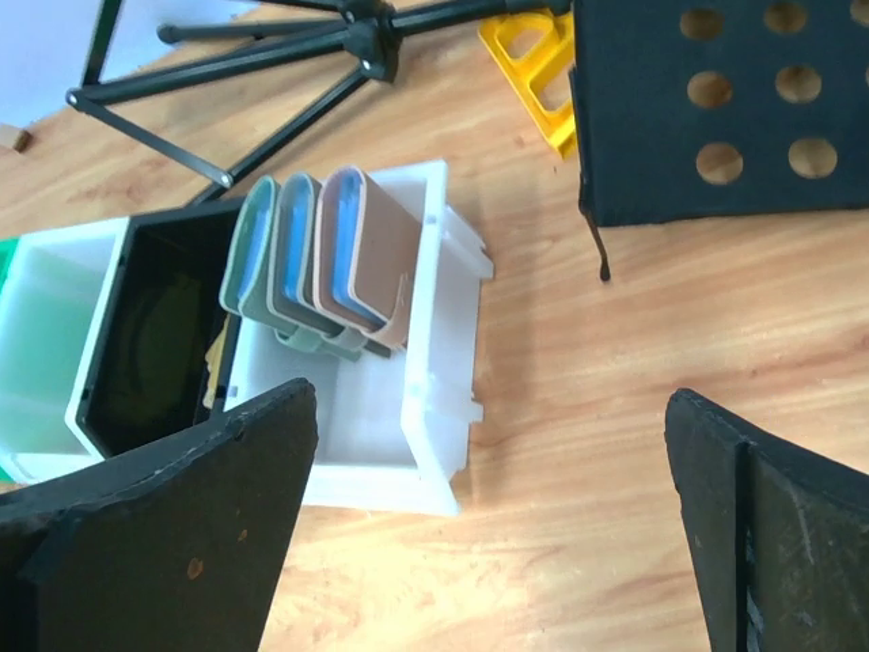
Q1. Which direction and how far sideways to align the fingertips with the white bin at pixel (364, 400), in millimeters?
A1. 90mm to the left

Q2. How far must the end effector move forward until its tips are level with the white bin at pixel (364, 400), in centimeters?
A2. 12.0cm

